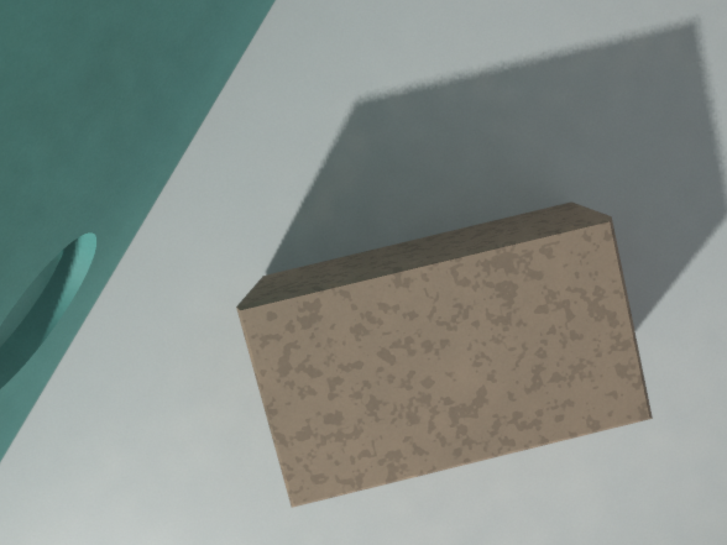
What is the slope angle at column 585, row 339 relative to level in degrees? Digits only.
0
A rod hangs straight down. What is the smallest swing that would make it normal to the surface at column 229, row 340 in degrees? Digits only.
0
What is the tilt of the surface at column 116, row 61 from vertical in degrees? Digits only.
0
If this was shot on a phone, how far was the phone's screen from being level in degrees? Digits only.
10
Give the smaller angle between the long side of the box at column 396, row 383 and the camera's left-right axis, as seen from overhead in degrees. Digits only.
14
